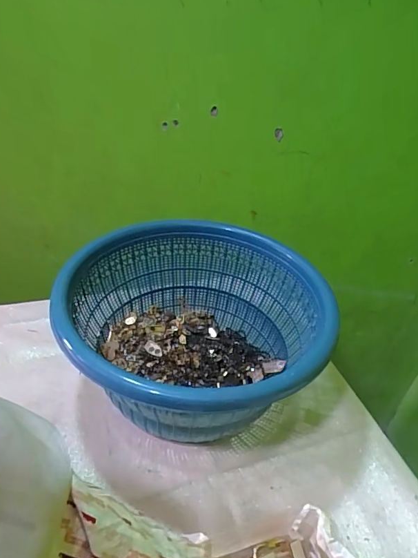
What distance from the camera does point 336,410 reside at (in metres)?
0.659

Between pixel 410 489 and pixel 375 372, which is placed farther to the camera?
pixel 375 372

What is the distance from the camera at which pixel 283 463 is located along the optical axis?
1.922 feet

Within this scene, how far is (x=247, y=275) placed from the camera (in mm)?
747

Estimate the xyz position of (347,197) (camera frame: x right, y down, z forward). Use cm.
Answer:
(36.8, -21.6, 107.3)

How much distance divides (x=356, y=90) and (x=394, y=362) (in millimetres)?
901

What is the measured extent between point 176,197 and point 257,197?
281mm

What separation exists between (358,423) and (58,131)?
3.131 feet

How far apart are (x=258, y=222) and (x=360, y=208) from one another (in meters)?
0.277

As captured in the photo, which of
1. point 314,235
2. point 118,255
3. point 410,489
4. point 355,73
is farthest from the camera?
point 314,235

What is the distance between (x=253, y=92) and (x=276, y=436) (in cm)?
68.0

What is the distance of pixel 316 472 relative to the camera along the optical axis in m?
0.578

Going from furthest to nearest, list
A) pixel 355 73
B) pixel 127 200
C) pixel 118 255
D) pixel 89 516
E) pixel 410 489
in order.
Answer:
pixel 127 200 > pixel 355 73 > pixel 118 255 > pixel 410 489 > pixel 89 516

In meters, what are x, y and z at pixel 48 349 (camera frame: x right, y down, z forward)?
(-0.282, 0.123, 0.724)

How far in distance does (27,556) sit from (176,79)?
70.9cm

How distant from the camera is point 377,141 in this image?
0.969m

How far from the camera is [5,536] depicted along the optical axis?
0.196 meters

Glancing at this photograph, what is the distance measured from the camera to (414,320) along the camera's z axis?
124.3 cm

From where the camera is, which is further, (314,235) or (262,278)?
(314,235)

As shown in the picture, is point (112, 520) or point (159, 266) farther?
point (159, 266)

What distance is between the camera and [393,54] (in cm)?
80.5

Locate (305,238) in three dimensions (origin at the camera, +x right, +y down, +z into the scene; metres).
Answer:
(0.285, -0.118, 1.194)

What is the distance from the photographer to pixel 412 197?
1.054m
